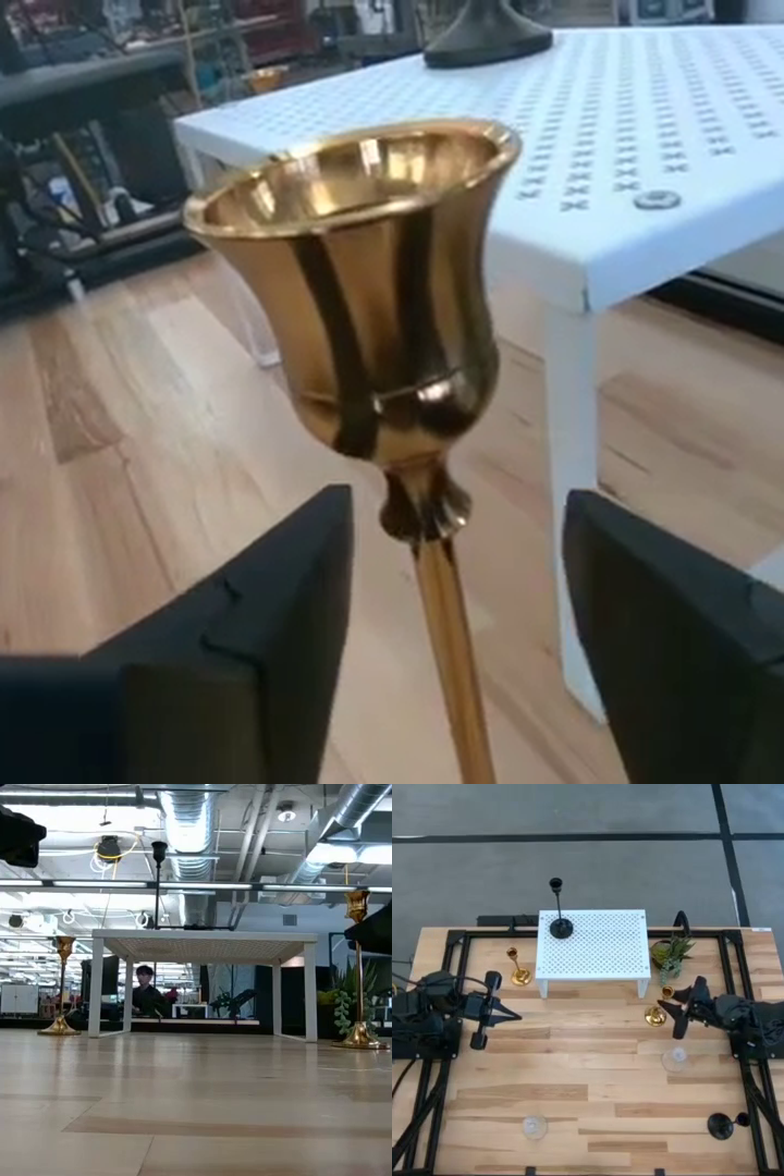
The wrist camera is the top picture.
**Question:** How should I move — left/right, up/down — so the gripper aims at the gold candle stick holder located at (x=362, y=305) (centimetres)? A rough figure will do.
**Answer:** 1 cm to the left, then 4 cm up.

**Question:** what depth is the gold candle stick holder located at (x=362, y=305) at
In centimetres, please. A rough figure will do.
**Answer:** 7 cm.

